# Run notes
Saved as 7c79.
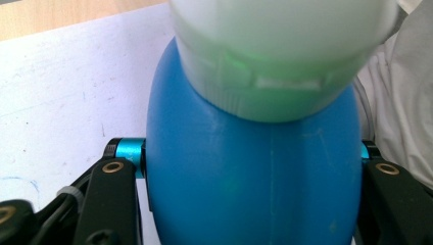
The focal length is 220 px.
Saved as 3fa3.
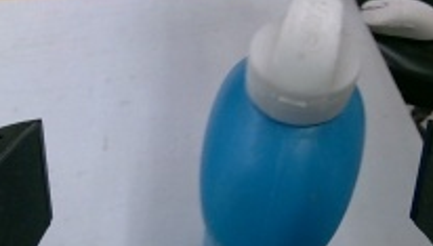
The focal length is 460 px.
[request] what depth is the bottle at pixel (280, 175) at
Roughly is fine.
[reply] 14cm
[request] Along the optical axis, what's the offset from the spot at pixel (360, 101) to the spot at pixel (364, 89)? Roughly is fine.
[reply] 23cm
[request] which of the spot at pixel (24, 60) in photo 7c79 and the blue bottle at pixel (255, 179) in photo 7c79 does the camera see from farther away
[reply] The spot at pixel (24, 60) in photo 7c79
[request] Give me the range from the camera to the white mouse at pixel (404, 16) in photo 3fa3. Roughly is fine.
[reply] 63cm
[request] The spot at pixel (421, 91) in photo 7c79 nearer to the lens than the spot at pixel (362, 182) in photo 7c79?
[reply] No
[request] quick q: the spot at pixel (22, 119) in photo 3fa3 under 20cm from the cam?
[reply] No
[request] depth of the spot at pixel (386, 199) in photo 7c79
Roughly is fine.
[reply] 6cm
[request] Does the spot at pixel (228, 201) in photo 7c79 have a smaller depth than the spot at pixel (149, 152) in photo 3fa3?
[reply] Yes
